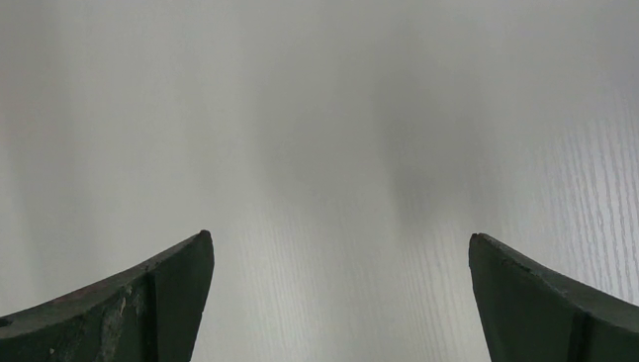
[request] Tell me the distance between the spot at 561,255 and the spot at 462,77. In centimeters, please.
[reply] The segment joining the spot at 561,255 and the spot at 462,77 has a length of 12.1 cm.
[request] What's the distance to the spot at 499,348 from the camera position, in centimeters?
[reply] The spot at 499,348 appears at a camera distance of 11.7 cm.
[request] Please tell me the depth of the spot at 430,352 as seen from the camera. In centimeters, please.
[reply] In this image, the depth of the spot at 430,352 is roughly 27.3 cm.
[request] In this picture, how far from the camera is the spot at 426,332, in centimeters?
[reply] From the viewpoint of this photo, the spot at 426,332 is 27.4 cm away.
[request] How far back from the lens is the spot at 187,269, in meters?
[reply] Relative to the camera, the spot at 187,269 sits at a depth of 0.128 m.
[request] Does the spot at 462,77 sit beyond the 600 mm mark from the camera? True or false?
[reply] False
